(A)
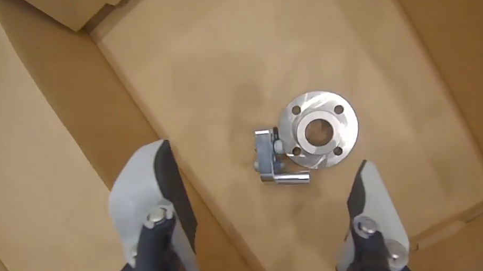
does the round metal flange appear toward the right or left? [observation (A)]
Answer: Right.
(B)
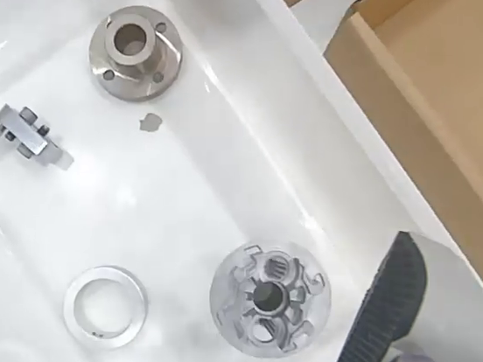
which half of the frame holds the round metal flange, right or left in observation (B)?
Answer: Left.
